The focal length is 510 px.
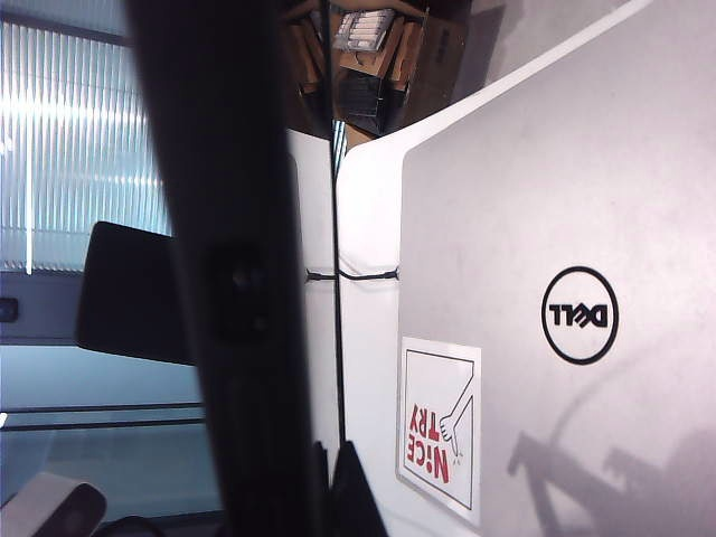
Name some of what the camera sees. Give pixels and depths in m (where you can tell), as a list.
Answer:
- closed silver Dell laptop (559,201): 0.221 m
- dark band (223,269)

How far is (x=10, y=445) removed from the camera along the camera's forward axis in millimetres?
3100

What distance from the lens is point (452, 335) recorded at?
293mm

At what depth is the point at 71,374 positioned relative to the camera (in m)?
3.060

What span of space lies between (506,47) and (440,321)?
130.5 centimetres

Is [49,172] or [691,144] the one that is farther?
[49,172]

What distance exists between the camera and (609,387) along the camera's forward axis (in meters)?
0.193

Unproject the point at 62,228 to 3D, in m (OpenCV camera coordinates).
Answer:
(-1.427, -0.180, 2.413)

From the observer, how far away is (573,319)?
8.30 inches

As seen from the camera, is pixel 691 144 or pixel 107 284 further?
pixel 107 284

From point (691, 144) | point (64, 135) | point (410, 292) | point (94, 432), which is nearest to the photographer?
point (691, 144)

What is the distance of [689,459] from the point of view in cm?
16.3

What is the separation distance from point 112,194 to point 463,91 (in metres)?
1.746

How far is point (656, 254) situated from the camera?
0.178m

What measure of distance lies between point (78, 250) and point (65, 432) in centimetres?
146.5

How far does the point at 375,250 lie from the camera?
0.447m

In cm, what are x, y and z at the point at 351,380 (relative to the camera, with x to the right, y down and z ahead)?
(-1.2, 10.6, 47.4)

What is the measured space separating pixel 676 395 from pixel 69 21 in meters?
2.521
